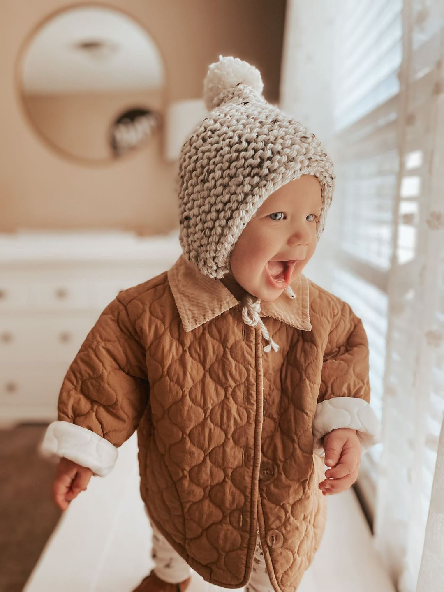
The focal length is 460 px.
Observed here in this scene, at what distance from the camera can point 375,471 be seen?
3.58 feet

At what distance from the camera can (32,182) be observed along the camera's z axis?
2307 mm

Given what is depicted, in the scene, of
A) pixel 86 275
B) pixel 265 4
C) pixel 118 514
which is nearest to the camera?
pixel 118 514

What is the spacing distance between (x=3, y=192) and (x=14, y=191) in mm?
53

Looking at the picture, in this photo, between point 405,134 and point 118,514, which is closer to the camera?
point 405,134

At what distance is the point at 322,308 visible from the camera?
65 cm

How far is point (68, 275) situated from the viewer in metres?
1.80

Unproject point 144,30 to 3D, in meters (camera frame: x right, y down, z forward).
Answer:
(-0.36, -1.24, 2.16)

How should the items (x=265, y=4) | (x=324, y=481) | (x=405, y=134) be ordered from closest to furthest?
(x=324, y=481)
(x=405, y=134)
(x=265, y=4)

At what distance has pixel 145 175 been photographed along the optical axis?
2283 millimetres

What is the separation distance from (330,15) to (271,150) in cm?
110

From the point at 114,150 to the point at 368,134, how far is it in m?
1.44

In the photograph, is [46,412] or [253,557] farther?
[46,412]

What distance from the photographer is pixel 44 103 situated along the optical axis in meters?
2.21

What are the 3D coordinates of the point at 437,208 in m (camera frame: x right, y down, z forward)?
(0.29, -0.12, 0.62)

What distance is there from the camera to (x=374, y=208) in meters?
1.15

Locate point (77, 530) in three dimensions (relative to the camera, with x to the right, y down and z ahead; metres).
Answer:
(-0.30, 0.49, 0.97)

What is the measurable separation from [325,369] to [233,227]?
0.25 meters

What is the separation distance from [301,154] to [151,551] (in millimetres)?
790

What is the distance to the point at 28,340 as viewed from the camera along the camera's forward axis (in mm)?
1873

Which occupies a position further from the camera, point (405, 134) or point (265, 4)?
point (265, 4)

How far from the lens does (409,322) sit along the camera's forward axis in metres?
0.74

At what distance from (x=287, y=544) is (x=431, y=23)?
2.50 ft
